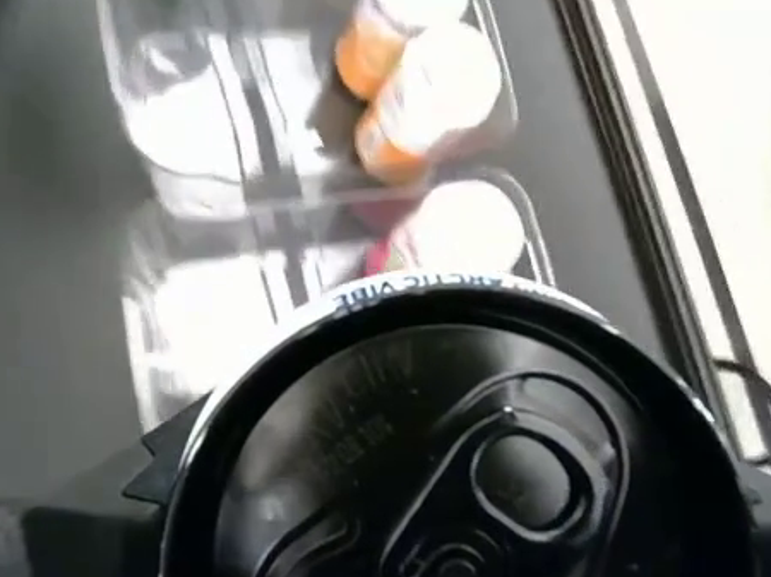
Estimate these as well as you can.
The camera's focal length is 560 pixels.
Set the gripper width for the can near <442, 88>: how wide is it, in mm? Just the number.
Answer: 61
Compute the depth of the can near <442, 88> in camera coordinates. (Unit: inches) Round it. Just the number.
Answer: 13
